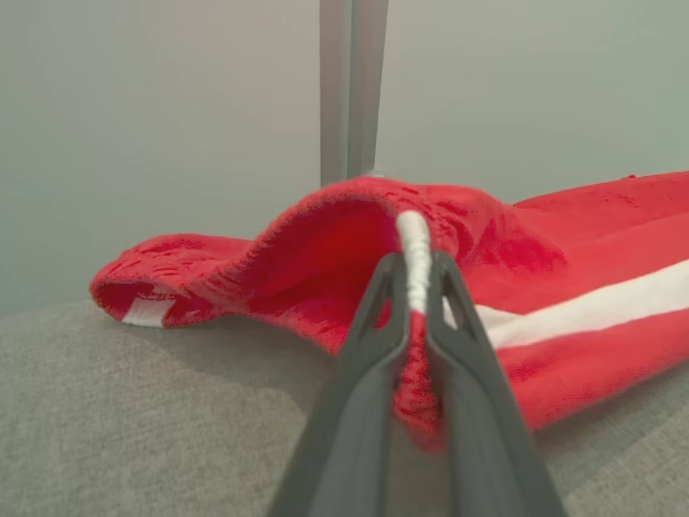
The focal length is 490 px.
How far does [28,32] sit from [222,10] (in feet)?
0.450

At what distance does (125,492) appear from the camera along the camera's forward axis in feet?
0.402

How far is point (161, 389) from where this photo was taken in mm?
147

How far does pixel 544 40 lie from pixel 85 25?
444 mm

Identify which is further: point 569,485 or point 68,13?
point 68,13

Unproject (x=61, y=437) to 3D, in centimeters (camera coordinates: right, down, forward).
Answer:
(-7.2, 4.6, 13.4)

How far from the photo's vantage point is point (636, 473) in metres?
0.126

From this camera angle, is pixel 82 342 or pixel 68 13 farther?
pixel 68 13

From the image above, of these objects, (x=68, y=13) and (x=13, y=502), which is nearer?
(x=13, y=502)

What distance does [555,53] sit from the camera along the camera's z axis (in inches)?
21.00

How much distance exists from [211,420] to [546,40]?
0.545 meters

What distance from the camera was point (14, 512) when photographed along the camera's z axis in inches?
4.65

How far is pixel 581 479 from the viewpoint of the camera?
0.125 meters

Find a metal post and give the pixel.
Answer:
(355, 38)

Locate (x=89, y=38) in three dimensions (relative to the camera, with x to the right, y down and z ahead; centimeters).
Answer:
(-18.9, -16.4, 38.0)

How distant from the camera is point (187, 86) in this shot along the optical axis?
0.430 m

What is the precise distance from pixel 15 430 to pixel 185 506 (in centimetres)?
5.1

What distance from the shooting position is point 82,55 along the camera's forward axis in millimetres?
386
